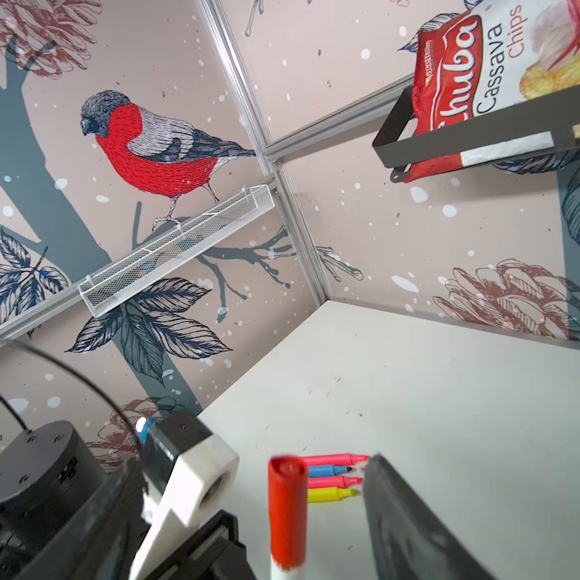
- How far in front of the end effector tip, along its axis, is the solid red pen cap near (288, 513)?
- 1.8 cm
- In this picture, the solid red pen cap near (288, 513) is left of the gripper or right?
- right
